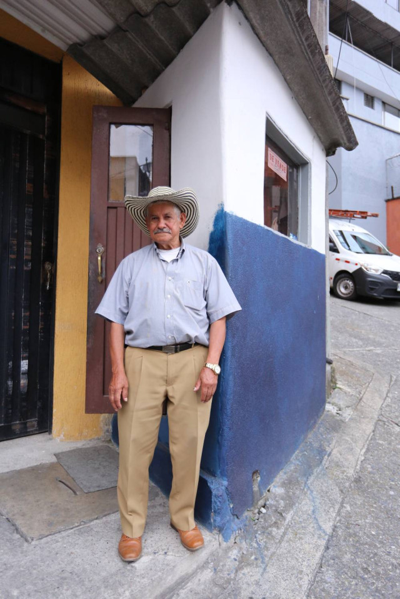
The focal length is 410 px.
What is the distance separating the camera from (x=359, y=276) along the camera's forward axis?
31.0 feet

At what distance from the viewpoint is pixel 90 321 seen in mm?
2893

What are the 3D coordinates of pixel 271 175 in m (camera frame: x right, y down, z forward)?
(0.59, -1.02, 3.35)

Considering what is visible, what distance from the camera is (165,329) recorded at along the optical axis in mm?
2051

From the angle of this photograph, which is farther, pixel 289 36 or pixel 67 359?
pixel 67 359

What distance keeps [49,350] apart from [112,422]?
2.61 ft

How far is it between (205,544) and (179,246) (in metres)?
1.61

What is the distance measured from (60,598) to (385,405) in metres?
4.07

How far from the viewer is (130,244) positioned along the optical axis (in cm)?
295

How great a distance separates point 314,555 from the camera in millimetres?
2289

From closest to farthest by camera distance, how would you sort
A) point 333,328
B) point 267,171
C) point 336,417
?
point 267,171
point 336,417
point 333,328

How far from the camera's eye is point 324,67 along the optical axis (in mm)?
3223

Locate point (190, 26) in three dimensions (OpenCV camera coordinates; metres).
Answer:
(-0.06, -1.72, 2.56)

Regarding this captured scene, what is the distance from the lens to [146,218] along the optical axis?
2295mm

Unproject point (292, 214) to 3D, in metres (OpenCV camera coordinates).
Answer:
(0.94, -0.86, 4.12)

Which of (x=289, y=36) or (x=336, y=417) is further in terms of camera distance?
(x=336, y=417)

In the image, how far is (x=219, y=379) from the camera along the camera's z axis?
239cm

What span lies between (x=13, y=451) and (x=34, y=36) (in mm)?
3167

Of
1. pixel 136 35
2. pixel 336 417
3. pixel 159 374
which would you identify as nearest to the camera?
pixel 159 374

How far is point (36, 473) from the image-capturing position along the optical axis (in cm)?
277

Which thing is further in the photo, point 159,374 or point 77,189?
point 77,189

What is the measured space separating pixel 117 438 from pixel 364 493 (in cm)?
194

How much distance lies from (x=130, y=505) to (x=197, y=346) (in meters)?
0.87
